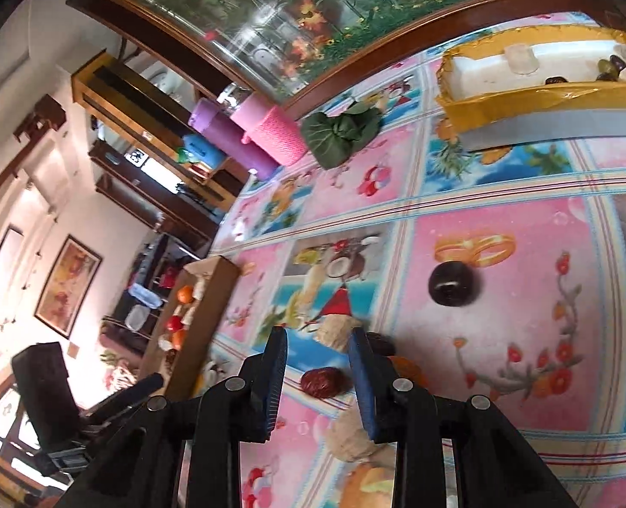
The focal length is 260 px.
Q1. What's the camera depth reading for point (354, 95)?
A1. Point (354, 95) sits about 41.7 centimetres away.

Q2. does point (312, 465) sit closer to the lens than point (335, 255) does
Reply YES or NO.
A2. YES.

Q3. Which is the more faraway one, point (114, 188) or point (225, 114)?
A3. Point (114, 188).

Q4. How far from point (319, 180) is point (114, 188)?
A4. They're about 490.7 centimetres apart.

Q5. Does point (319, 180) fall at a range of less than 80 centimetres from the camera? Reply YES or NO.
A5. YES.

